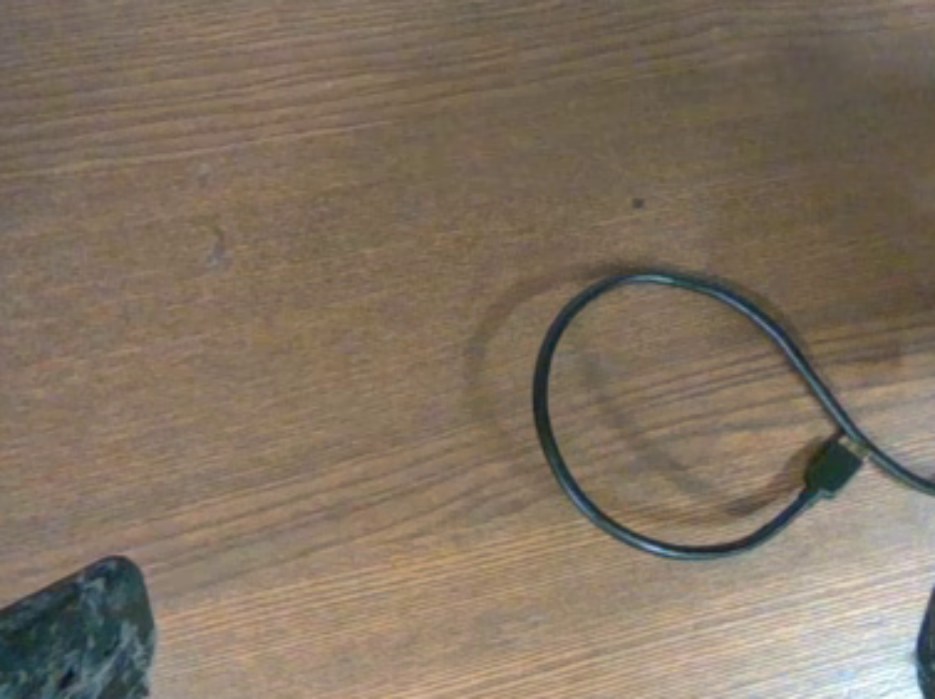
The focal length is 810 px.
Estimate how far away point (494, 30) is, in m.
0.354
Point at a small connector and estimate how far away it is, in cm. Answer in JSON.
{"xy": [839, 459], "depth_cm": 33.3}
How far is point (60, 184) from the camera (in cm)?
32.5
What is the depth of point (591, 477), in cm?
32.7
